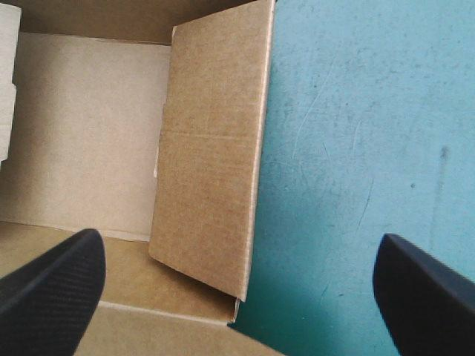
How far off is the box located at column 96, row 73 from the fingertips in each gripper direction? A rough figure will do. Write numbers in words.

Left by five inches, up by one inch, forward by ten inches.

How far should you strafe to line up with the teal-green cover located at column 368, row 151? A rough figure will do. Write numbers in words.

Right by four inches.

How far into the scene is the teal-green cover, counting from the camera? A rough figure will do. Write numbers in words.

Twelve inches.

